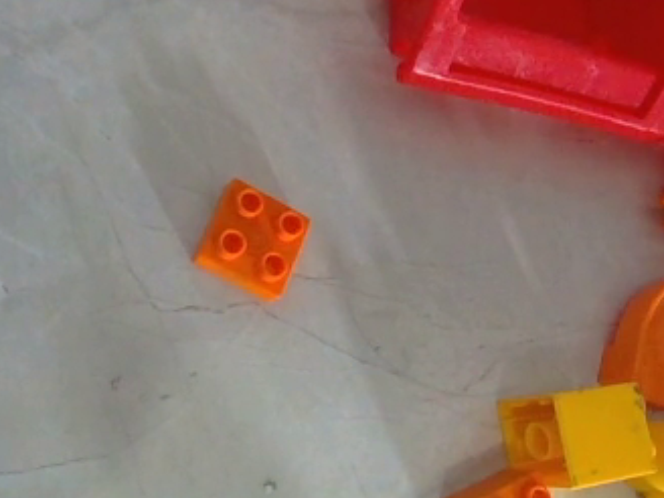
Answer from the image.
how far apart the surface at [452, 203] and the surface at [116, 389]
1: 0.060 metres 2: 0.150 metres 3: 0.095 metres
2
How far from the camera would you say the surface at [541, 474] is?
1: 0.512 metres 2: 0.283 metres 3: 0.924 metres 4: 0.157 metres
2
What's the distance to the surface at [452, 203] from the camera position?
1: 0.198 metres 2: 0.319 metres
2
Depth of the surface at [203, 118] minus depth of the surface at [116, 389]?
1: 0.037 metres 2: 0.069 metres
1
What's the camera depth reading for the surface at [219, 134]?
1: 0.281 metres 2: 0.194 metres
1
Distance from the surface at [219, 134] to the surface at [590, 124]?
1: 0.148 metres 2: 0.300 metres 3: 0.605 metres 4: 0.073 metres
1
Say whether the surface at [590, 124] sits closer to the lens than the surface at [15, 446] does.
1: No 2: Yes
1
